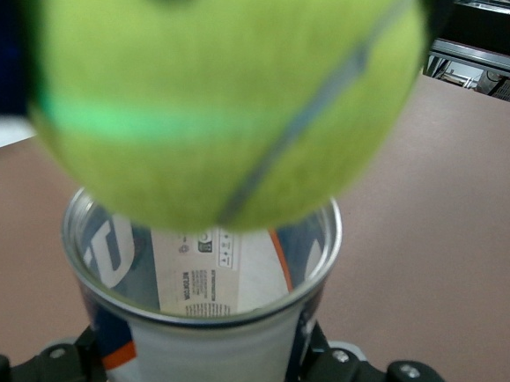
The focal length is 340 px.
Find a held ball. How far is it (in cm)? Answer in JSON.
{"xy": [228, 99], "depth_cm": 6.6}
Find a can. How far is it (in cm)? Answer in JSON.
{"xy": [203, 336], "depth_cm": 8.7}
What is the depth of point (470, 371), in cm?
29.1
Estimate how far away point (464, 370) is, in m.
0.292
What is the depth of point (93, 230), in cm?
12.7
